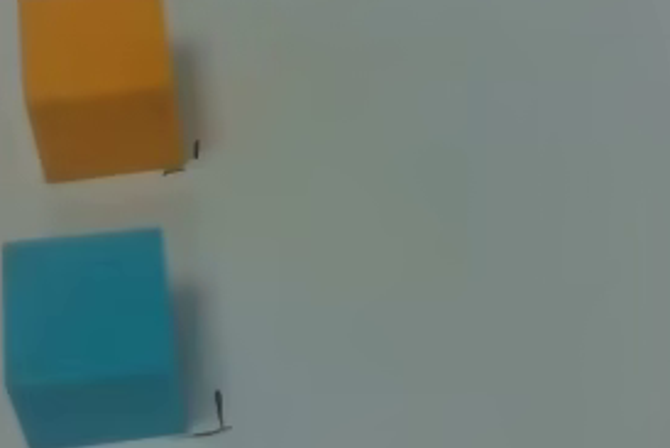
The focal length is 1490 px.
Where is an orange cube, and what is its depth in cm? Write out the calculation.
Position in the image: (96, 74)
Edge pixels: (23, 88), (173, 71)
Span in pixels = sqrt((173 - 23)**2 + (88 - 71)**2) = 151 px
Real span ~ 4.1 cm
Distance from the camera = focal length * real span / span in pixels = 1490 * 4.1 / 151 = 40.5 cm
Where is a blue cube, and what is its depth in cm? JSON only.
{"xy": [91, 336], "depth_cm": 36.0}
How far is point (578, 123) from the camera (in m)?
0.446
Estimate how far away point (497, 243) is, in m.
0.422
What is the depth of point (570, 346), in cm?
40.3
